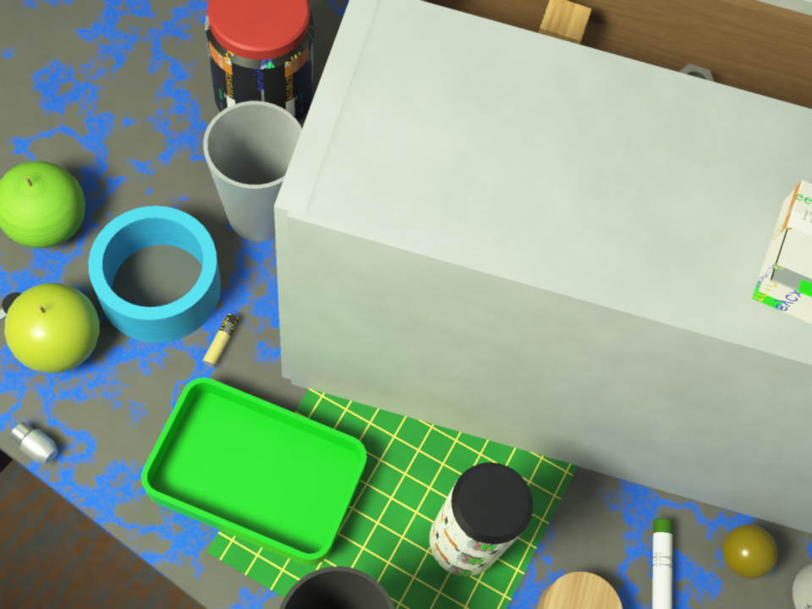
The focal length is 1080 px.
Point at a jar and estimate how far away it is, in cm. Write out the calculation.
Pixel: (261, 52)
Opposite edges: (210, 60), (312, 60)
Apparent size = 312 − 210 = 102 px
True size ≈ 8.1 cm
Distance = focal length × true size ÷ apparent size = 1080 × 8.1 ÷ 102 = 85.8 cm
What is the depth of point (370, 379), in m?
0.79
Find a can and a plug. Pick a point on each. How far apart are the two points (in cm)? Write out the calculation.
Can: pixel (480, 518), depth ≈ 67.9 cm
Plug: pixel (34, 443), depth ≈ 78.9 cm
Offset in the image plane ≈ 32.2 cm
Depth offset = 78.9 − 67.9 = 11.0 cm
Straight-line distance = √(offset in the image plane² + depth offset²) = √(32.2² + 11.0²) = 34.0 cm
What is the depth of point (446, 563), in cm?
77.7
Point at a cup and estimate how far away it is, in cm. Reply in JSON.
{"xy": [251, 159], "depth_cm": 87.3}
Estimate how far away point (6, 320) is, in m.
0.80
